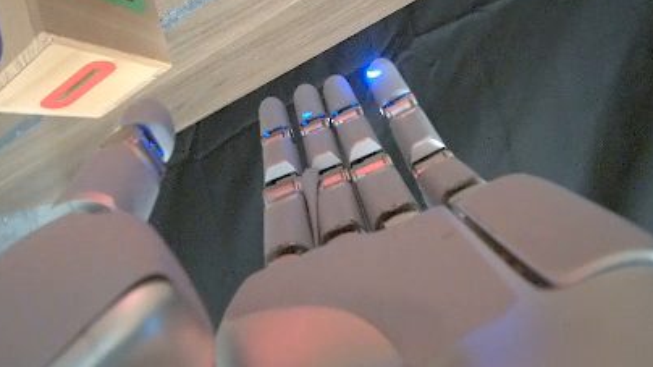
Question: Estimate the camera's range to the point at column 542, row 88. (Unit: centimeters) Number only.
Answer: 49.6

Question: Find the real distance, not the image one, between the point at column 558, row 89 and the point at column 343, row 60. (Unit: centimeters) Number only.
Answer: 30.8

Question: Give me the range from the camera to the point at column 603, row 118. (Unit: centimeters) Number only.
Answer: 47.8

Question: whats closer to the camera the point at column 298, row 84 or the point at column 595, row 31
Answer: point at column 595, row 31

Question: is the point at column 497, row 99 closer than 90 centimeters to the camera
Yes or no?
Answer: yes

